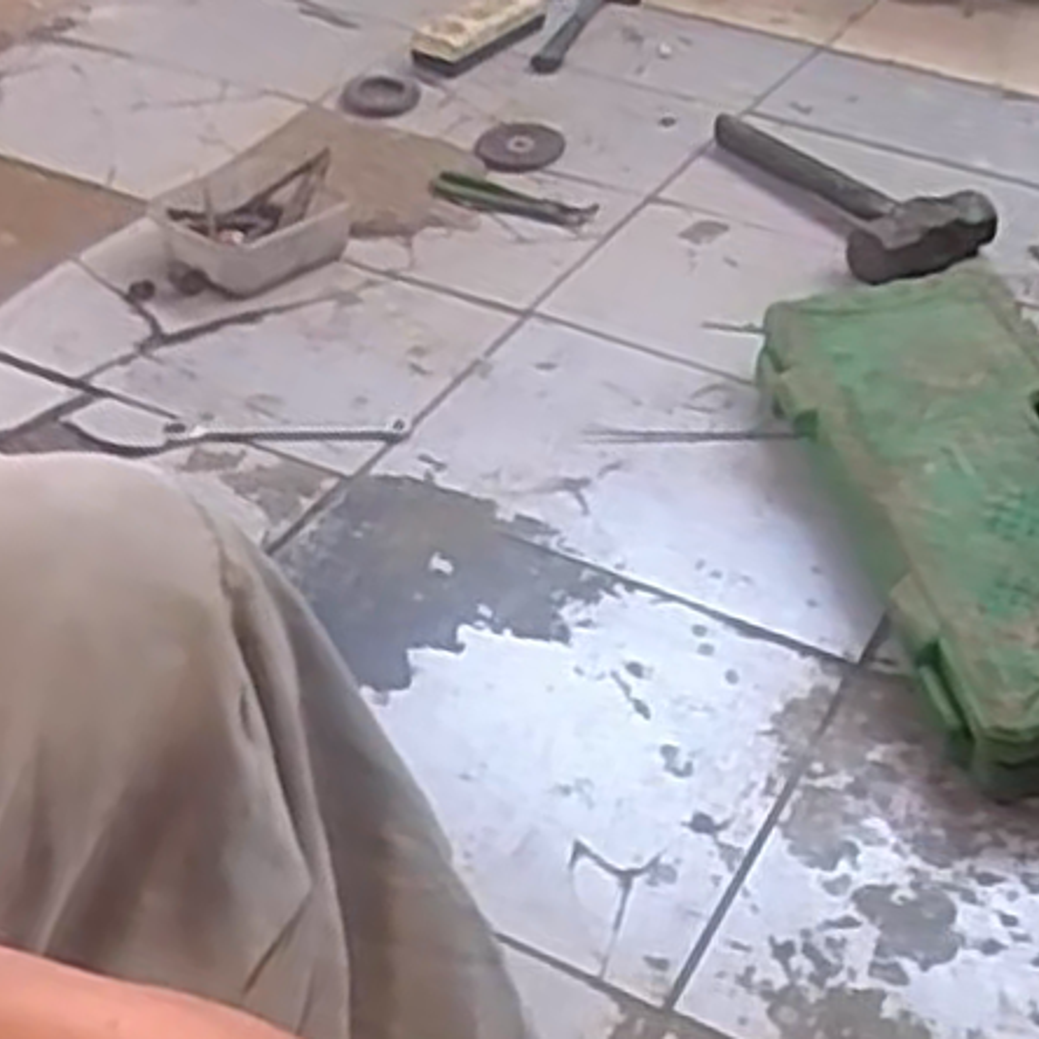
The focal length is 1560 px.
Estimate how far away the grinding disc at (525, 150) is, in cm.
160.8
